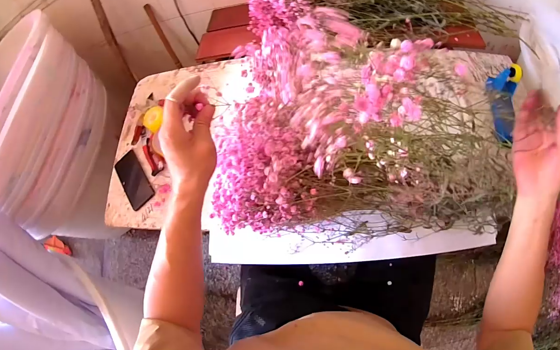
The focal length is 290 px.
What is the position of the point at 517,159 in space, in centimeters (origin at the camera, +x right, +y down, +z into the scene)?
(30.1, -1.7, 27.2)

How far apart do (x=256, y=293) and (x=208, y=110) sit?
1.293 feet

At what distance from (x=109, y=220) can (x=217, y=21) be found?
684 millimetres

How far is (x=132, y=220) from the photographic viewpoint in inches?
25.66

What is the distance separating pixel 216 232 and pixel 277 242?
0.442ft

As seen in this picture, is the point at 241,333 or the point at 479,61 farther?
the point at 479,61

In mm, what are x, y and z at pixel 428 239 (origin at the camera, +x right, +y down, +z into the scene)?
(276, 126, 478)

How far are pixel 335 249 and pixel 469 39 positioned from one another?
77.0 centimetres

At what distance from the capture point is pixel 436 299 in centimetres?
98.1

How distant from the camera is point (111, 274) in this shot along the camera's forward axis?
1.282 metres

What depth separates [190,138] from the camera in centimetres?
32.5

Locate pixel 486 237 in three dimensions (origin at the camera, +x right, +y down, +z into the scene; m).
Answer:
(0.421, 0.137, 0.468)

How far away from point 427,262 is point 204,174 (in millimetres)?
564

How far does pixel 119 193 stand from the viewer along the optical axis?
26.40 inches

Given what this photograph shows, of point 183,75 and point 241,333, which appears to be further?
point 183,75

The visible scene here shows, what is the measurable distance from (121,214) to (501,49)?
1.664 metres

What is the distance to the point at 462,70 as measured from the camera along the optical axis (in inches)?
25.23

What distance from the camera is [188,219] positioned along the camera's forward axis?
34.4 centimetres

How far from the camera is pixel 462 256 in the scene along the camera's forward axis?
0.992 m

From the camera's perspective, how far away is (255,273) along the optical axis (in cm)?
62.3
